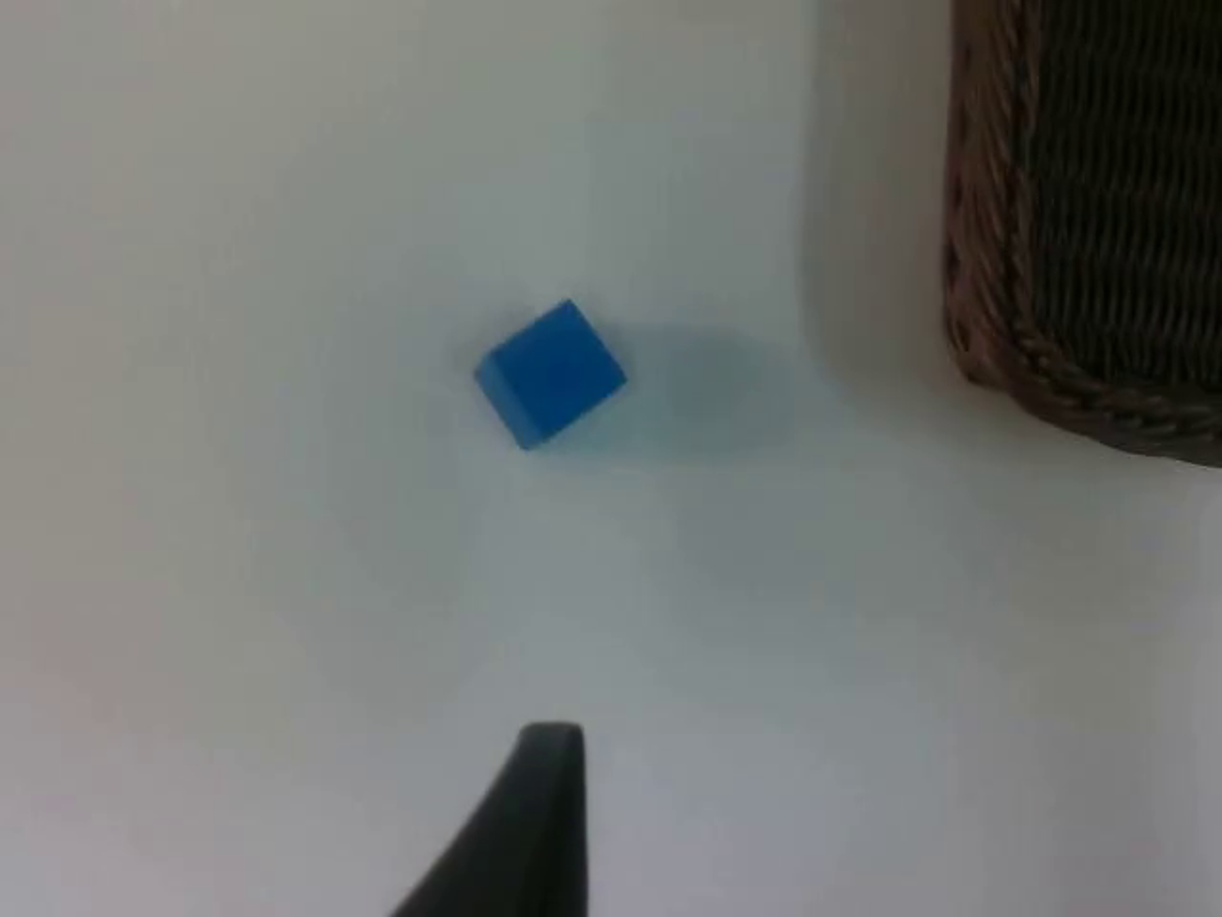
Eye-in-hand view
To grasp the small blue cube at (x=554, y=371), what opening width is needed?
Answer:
3.6 cm
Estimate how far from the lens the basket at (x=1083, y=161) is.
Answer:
39.7 cm
